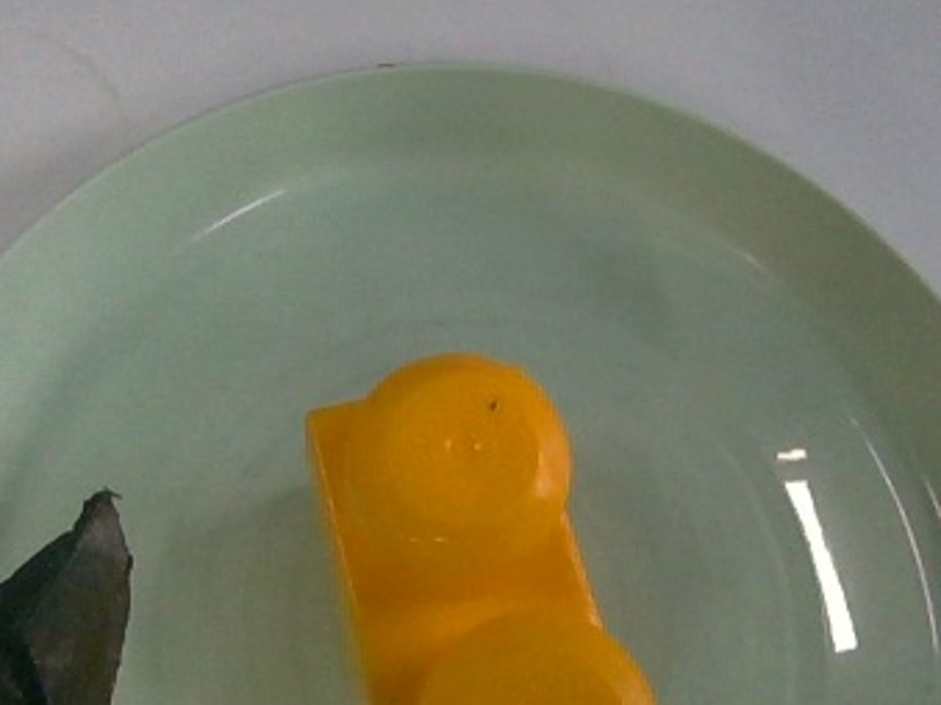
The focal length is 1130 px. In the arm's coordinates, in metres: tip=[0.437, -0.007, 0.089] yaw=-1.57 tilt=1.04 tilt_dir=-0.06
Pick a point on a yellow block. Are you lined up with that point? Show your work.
Yellow block: pixel (487, 642)
Spot straight below the gripper: (544, 636)
Offset right in the picture ~ -0.006 m
Offset up in the picture ~ 0.000 m
Picture right, in the arm's axes = (cos(yaw), sin(yaw)) = (cos(-1.57), sin(-1.57)) = (0.001, -1.000)
Picture up, in the arm's axes = (-sin(yaw), cos(yaw)) = (1.000, 0.001)
Move = offset right * picture right + offset up * picture up = -0.006 * (0.001, -1.000) + 0.000 * (1.000, 0.001) = (0.000, 0.006) m
Target = tip + move = (0.437, -0.007) + (0.000, 0.006) = (0.437, -0.001) m
Length of the move = sqrt(0.000**2 + 0.006**2) = 0.006 m
Lined up (within 0.02 m)? 0.006 < 0.02, so yes
